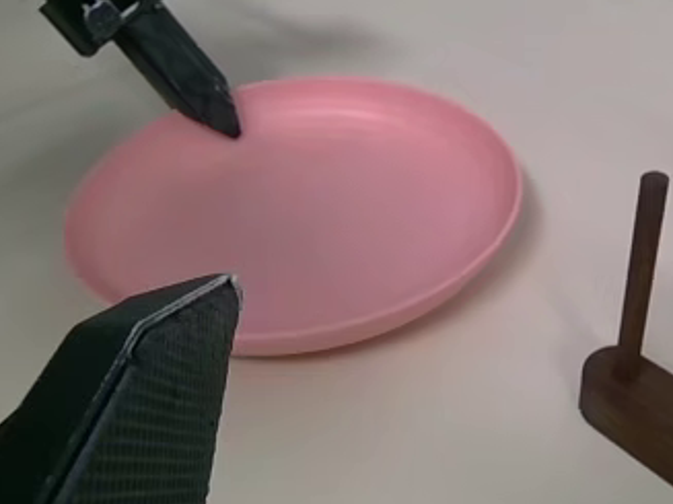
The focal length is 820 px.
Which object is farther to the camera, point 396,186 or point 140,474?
point 396,186

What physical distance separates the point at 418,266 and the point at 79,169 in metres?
0.209

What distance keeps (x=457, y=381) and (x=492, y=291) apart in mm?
49

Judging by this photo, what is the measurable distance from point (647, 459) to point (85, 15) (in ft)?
1.018

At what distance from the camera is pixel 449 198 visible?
0.375 meters

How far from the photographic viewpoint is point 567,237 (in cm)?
34.5

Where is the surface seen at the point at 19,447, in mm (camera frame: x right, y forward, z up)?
(-24, 66, -15)

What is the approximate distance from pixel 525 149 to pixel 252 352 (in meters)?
0.191

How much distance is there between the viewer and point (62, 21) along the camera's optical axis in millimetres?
399

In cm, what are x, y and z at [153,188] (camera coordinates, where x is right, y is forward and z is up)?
(-8.5, 39.9, 3.0)

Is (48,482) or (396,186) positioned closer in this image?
(48,482)

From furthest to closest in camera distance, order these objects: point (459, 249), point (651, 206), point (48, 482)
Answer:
point (459, 249) > point (651, 206) > point (48, 482)

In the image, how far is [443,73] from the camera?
0.488 metres

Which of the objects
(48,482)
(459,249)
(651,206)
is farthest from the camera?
(459,249)

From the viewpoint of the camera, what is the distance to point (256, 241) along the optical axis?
371 mm

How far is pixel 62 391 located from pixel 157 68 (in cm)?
35.7

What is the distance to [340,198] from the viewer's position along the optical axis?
39.1 centimetres

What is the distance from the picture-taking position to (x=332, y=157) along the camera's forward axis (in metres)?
0.417

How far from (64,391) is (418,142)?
13.94 inches

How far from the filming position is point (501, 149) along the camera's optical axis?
0.376 meters

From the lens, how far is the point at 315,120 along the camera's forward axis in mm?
439

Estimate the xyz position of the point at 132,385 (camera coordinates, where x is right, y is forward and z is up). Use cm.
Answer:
(-1.7, 7.4, -1.2)
